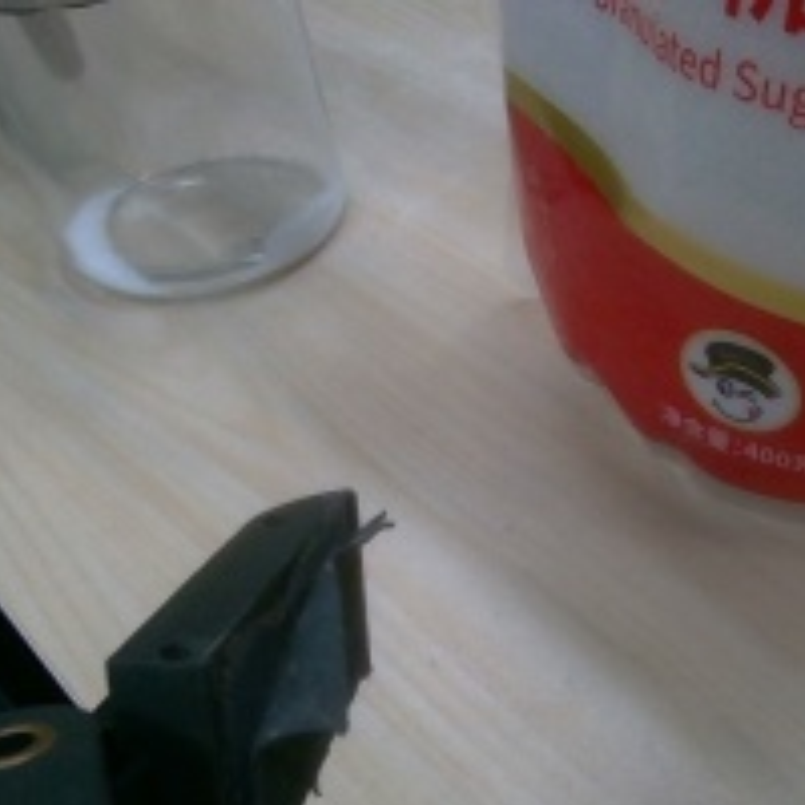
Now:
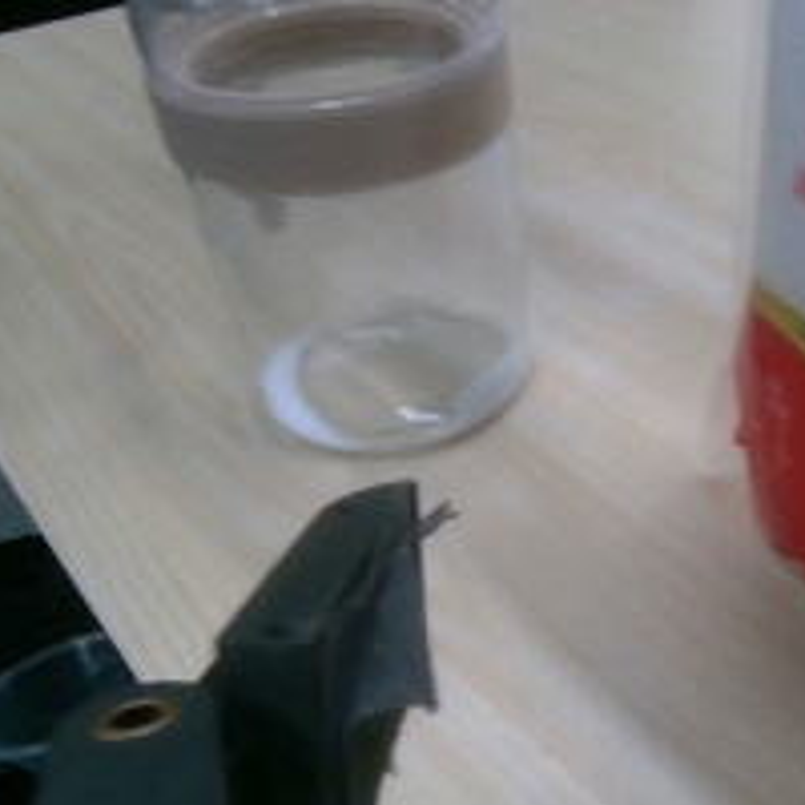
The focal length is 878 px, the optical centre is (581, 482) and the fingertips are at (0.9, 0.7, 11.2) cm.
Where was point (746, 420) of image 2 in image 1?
[522, 222]
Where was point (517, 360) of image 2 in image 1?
[332, 201]
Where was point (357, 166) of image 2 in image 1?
out of view
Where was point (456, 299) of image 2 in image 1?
[267, 146]
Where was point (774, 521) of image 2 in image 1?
[559, 324]
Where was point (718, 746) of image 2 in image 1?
[517, 547]
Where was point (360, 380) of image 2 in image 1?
[171, 228]
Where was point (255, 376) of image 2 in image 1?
[62, 230]
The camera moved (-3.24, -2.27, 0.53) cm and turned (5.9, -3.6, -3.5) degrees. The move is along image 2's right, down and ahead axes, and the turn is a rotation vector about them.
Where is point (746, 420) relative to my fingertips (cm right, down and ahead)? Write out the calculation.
Match in image 1: (522, 222)
Lens distortion: small
Without the rotation = (522, 222) rotated by (-5.9, 3.6, 3.5) degrees = (591, 317)
Disparity in x = 591 - 746 = -155 px
Pixels from centre = 591 - 581 = 10 px
Depth = (focal length × move right - pixels from centre × move ahead) / disparity = (878 × (-3.24) - 10 × 0.53) / (-155) = (-2844.72 - 5.3) / (-155) = -2850.02 / (-155) = 18.4 cm
Right of the camera = (x - centre x) × depth / focal length = (746 - 581) × 18.4 / 878 = 3.5 cm
Down from the camera = (y - centre y) × depth / focal length = (420 - 482) × 18.4 / 878 = -1.3 cm
Offset = (right, down, depth) - fingertips = (3.5, -1.3, 18.4) - (0.9, 0.7, 11.2) = (2.6, -2.0, 7.2) cm
Would closing now pinch that exact spot? no
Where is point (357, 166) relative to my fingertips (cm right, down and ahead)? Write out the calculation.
Match in image 1: out of view, so can't triangulate
Estimated depth ≈ 17.3 cm
Right of the camera = (x - centre x) × depth / focal length = (357 - 581) × 17.3 / 878 = -4.4 cm
Down from the camera = (y - centre y) × depth / focal length = (166 - 482) × 17.3 / 878 = -6.2 cm
Offset = (right, down, depth) - fingertips = (-4.4, -6.2, 17.3) - (0.9, 0.7, 11.2) = (-5.3, -6.9, 6.1) cm
Would closing now pinch that exact spot? no
